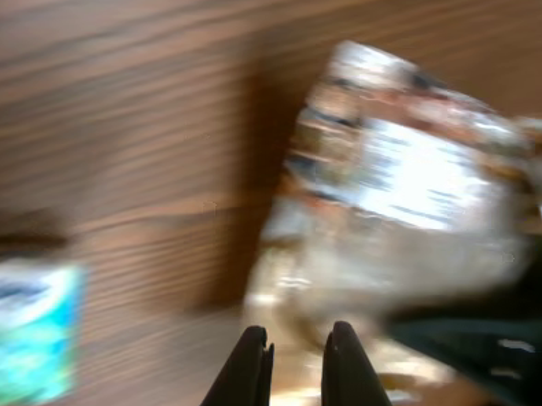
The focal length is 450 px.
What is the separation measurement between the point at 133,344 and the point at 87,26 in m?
0.17

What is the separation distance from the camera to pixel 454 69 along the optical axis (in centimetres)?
30.0

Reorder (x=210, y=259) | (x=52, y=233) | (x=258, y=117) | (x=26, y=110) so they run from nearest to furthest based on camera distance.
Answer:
(x=26, y=110) → (x=52, y=233) → (x=258, y=117) → (x=210, y=259)

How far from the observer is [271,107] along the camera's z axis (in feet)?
0.80

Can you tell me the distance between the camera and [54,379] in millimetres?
210

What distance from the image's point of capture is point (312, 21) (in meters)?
0.24

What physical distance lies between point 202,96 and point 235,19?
0.133ft

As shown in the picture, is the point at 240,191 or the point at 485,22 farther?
the point at 485,22

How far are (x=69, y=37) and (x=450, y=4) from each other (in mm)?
226

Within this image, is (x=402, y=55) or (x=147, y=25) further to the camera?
(x=402, y=55)

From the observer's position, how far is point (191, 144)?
23.0 cm

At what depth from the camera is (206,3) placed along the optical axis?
0.676ft

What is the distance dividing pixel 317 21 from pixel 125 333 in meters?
0.20

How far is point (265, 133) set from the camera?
9.77 inches

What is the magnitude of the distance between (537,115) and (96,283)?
0.36m

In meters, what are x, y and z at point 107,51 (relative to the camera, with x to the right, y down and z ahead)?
(-0.072, -0.067, 0.194)

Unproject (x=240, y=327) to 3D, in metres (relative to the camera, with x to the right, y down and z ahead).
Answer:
(-0.020, 0.082, 0.296)

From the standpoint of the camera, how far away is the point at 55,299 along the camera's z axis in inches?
7.71

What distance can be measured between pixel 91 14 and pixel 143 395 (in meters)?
0.22

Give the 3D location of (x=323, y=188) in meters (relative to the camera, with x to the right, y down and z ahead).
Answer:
(0.021, -0.006, 0.180)

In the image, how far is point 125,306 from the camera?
0.25 meters

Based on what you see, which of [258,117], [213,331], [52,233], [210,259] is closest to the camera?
[52,233]

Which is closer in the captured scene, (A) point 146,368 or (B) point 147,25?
(B) point 147,25
